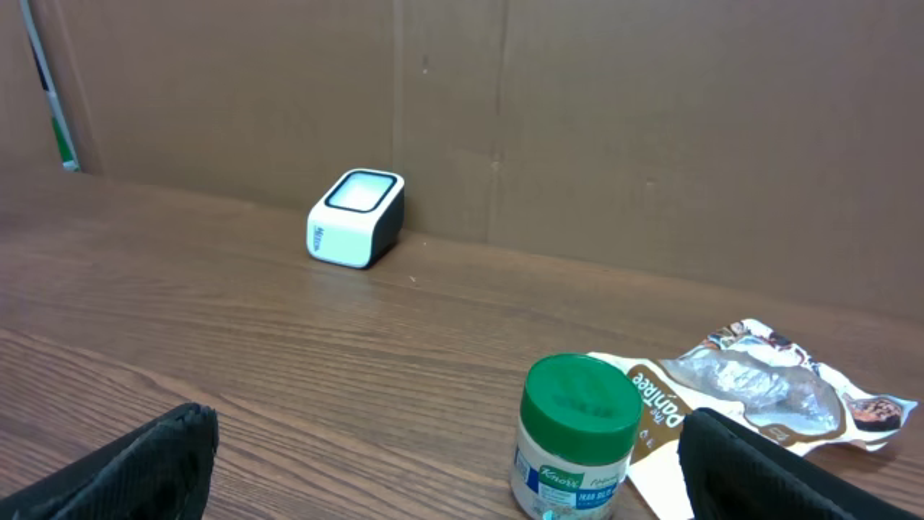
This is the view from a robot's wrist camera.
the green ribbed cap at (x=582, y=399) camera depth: 10.1 inches
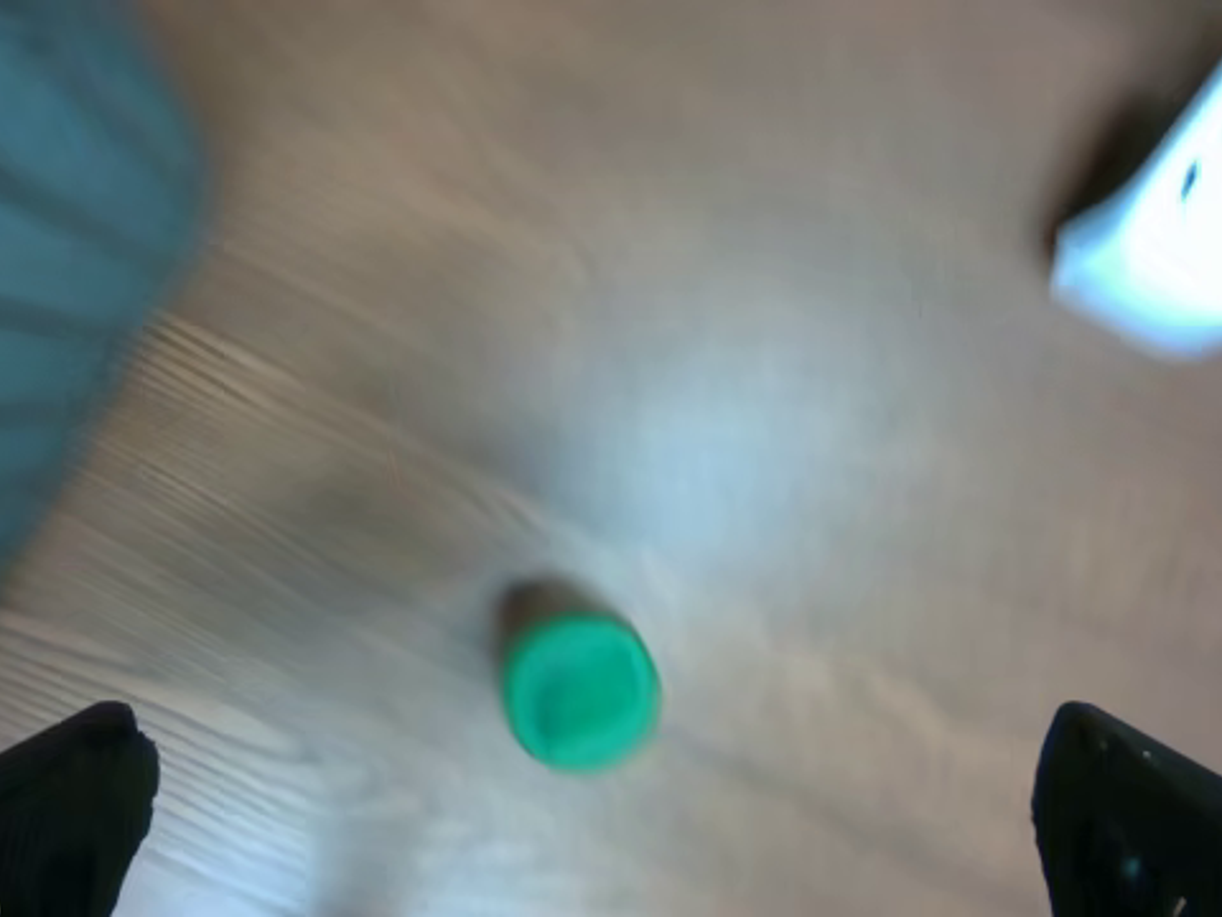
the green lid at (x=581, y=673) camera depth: 13.6 inches
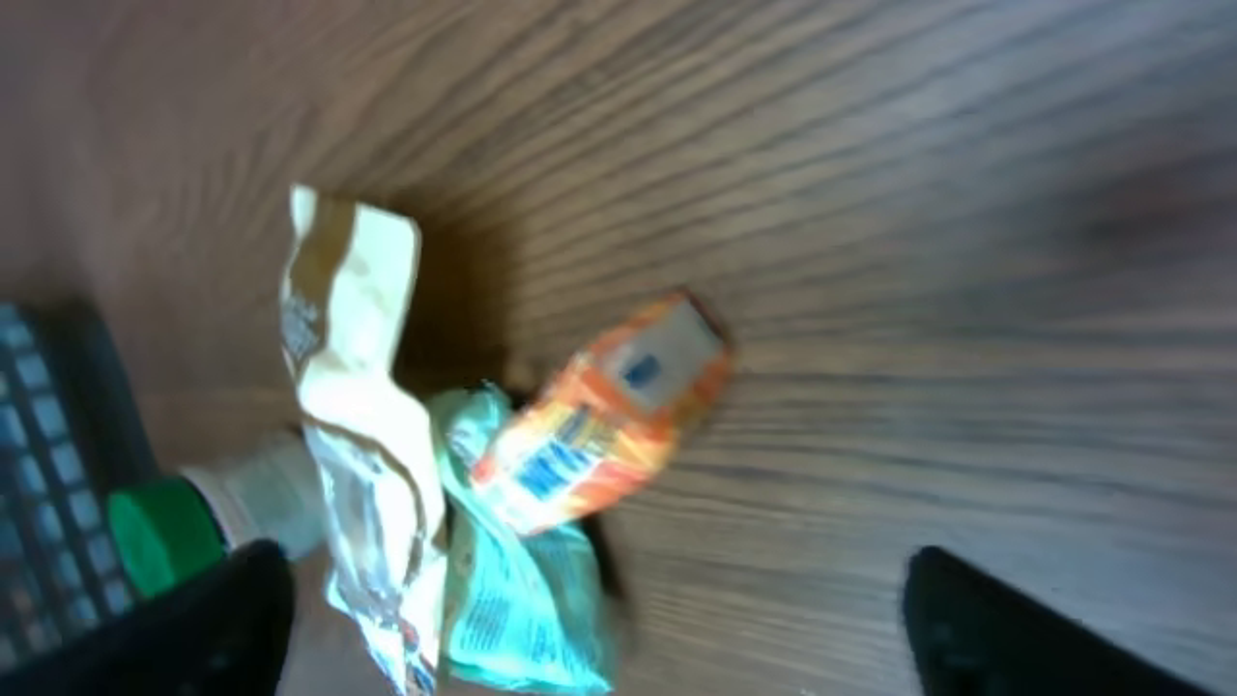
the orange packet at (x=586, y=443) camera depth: 6.1 inches
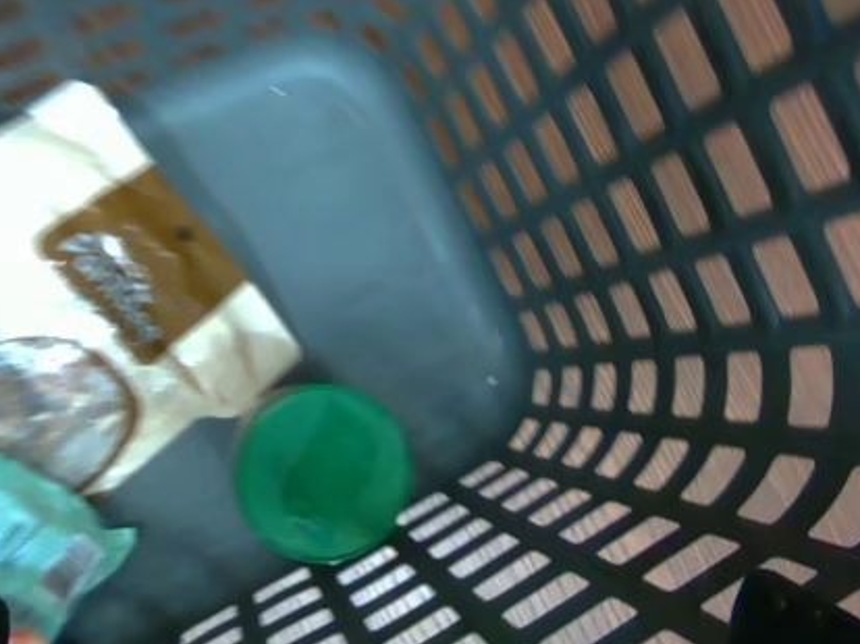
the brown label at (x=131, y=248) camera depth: 11.5 inches
